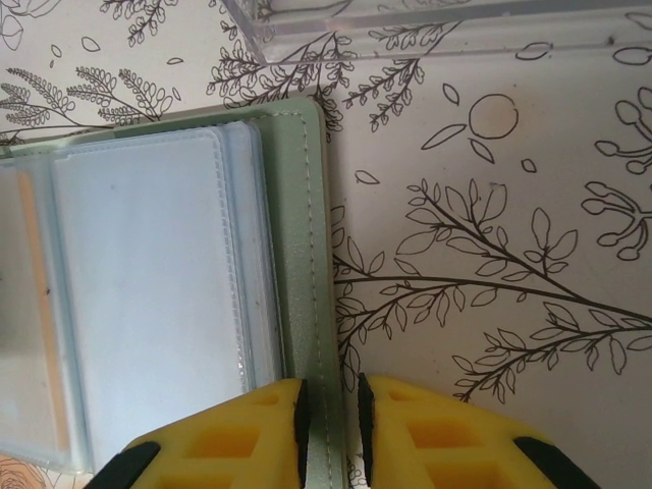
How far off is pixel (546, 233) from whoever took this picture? Its depth is about 7.7 centimeters.
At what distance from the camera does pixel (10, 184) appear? Approximately 12.1 centimeters.
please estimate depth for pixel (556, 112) Depth: 7.4 centimeters.
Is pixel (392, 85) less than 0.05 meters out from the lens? No.
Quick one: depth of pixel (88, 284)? Looks like 11.4 centimeters.
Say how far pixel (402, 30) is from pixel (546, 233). 5.0 centimeters or so.
